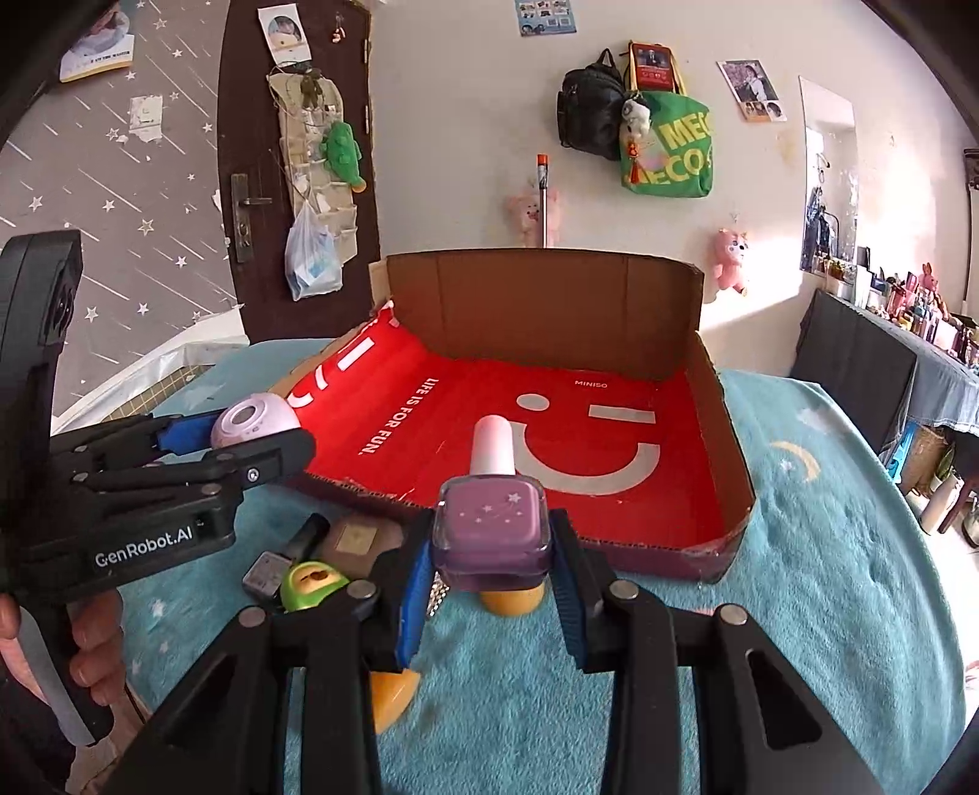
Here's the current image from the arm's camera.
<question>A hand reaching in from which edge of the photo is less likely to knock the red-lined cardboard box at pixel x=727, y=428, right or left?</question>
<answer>left</answer>
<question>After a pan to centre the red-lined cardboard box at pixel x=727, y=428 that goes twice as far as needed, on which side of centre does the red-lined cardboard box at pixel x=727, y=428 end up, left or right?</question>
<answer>left</answer>
